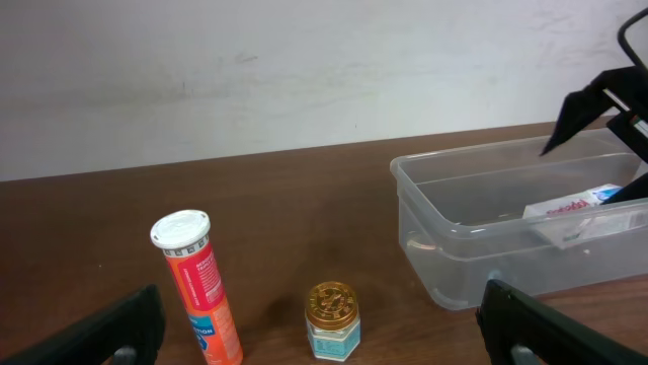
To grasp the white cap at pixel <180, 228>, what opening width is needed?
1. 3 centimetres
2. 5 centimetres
1
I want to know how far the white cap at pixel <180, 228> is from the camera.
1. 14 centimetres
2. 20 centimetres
2
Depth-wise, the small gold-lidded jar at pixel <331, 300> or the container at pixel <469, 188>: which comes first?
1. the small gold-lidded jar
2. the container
1
